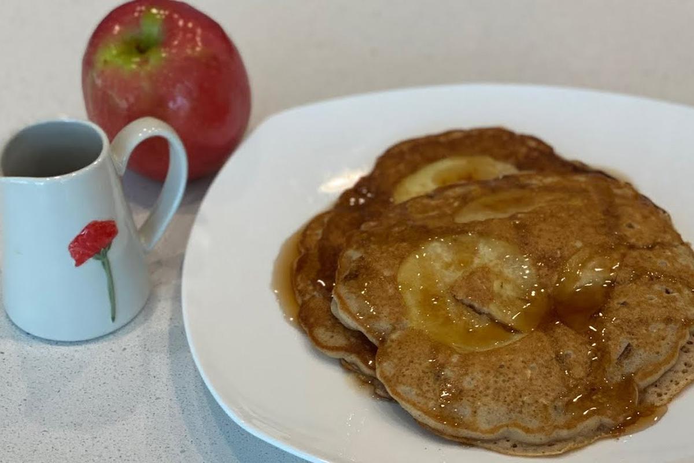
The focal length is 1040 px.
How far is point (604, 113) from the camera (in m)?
0.502
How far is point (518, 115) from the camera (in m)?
0.507
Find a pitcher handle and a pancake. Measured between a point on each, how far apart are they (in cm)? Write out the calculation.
Pitcher handle: pixel (171, 178), depth: about 44.0 cm
Pancake: pixel (392, 188), depth: about 46.7 cm
Offset across the image: about 9.4 cm
Depth offset = 46.7 - 44.0 = 2.7 cm
Total distance = sqrt(offset across the image^2 + depth offset^2) = sqrt(9.4^2 + 2.7^2) = 9.8 cm
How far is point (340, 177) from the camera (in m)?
0.481
